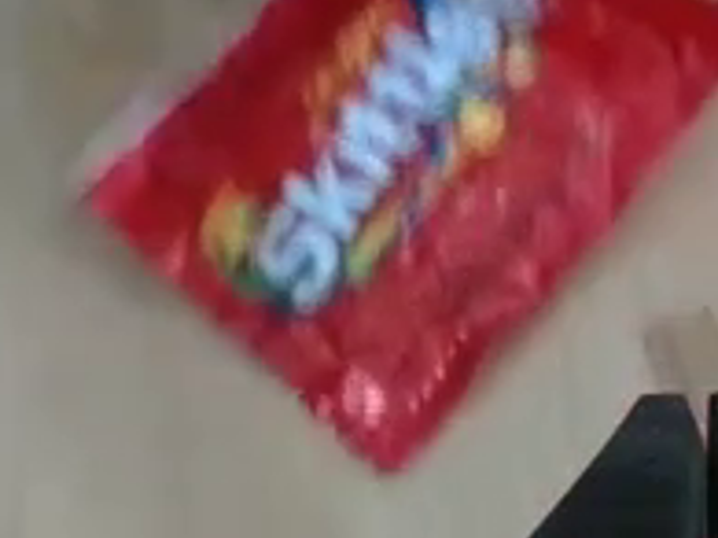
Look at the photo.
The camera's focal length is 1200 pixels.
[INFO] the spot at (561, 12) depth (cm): 17
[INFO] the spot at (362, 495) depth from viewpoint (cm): 16
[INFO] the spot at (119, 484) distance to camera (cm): 17
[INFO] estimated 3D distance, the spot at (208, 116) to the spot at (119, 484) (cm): 6
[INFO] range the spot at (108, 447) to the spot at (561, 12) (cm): 9
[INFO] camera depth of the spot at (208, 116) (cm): 19
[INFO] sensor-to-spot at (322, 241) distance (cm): 17
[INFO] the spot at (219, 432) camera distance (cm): 17
